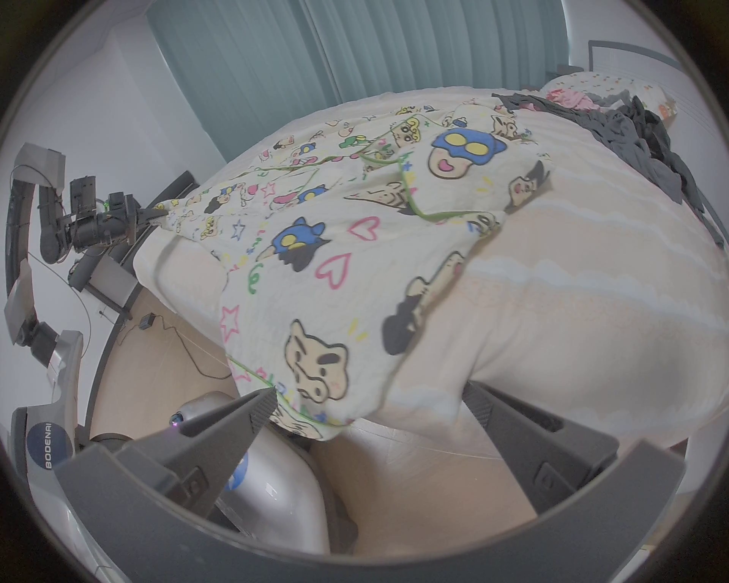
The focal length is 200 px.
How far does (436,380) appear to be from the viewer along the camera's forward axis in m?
0.081

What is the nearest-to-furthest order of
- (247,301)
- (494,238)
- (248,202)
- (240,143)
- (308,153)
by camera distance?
(494,238) < (247,301) < (248,202) < (308,153) < (240,143)

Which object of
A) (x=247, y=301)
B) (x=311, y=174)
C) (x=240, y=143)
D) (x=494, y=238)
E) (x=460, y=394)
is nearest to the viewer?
(x=460, y=394)

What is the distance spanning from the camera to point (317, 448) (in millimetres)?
411

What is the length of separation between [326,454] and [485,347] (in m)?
0.520

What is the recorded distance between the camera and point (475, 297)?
0.088 metres

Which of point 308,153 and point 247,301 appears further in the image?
point 308,153

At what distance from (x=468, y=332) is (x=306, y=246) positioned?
109mm

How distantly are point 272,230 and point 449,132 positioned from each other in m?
0.158

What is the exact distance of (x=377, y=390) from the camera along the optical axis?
0.090 metres

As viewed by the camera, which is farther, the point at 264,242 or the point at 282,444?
the point at 282,444

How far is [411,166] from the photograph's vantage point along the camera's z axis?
12.2cm

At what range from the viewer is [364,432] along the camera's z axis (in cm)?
41.6

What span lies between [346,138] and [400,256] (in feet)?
1.019

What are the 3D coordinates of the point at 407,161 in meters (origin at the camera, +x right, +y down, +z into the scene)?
(0.032, -0.094, 0.124)

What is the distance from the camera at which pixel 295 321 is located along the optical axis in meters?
0.108

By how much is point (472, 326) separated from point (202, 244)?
313 millimetres

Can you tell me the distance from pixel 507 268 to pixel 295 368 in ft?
0.433

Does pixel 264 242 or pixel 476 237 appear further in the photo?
pixel 264 242

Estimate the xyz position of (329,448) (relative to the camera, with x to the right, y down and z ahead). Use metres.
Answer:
(-0.085, 0.392, 0.407)

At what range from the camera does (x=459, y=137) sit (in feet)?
0.350

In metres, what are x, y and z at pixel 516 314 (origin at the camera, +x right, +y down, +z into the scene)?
(0.073, 0.011, 0.079)

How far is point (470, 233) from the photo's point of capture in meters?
0.100
